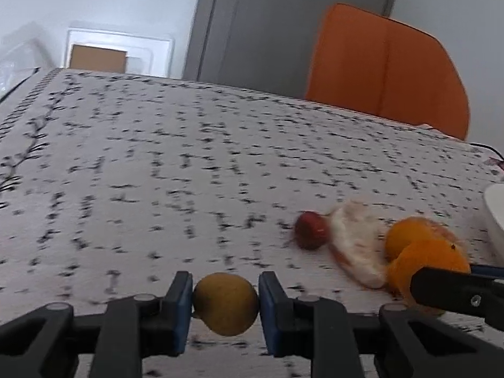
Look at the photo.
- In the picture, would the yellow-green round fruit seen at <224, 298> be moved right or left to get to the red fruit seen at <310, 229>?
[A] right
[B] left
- A
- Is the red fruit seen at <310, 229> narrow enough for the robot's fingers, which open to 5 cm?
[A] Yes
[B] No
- A
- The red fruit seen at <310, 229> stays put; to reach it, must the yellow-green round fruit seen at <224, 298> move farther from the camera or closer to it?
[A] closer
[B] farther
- B
